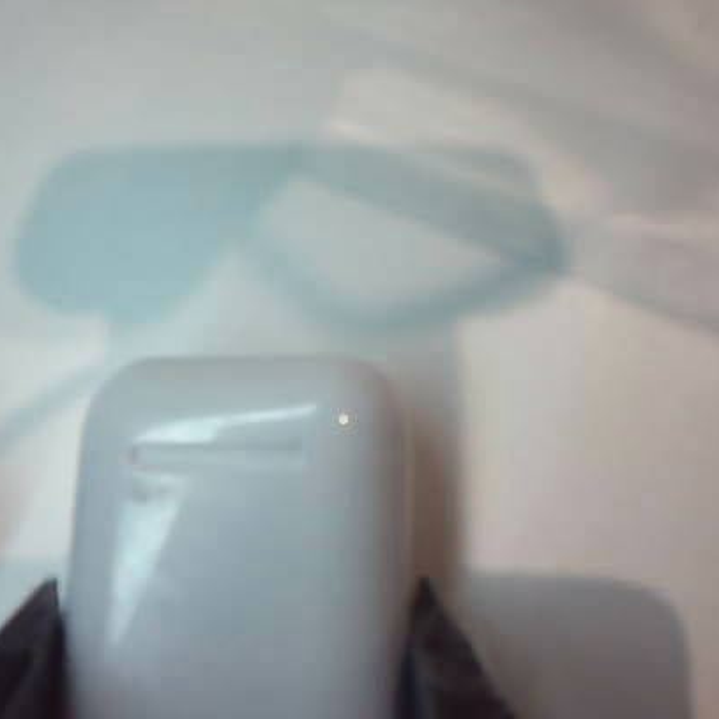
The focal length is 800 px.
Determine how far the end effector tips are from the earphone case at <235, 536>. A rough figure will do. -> 1cm
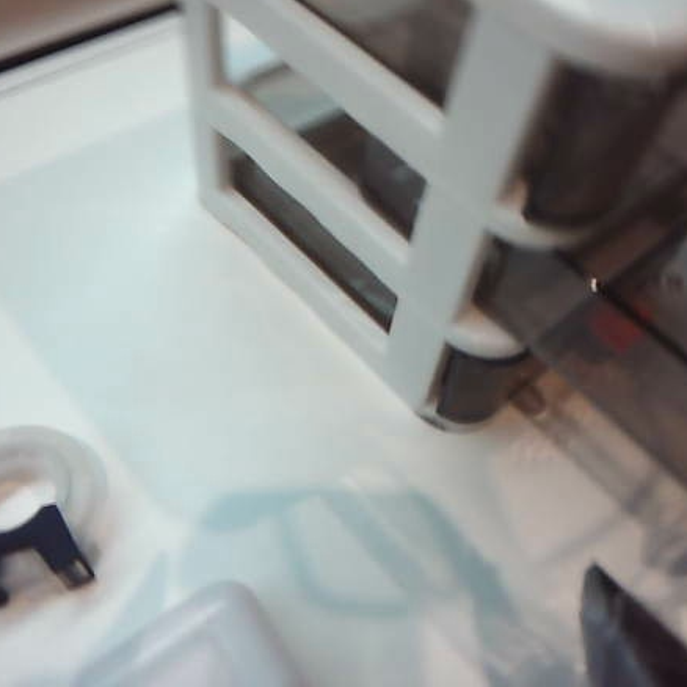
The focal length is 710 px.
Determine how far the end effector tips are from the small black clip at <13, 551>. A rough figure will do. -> 14cm
